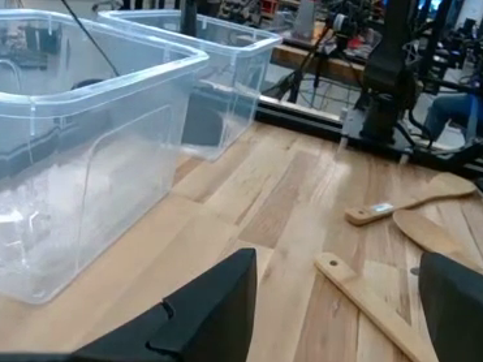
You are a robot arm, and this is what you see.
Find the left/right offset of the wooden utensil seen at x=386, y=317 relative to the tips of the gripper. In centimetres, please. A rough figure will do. 6 cm right or so.
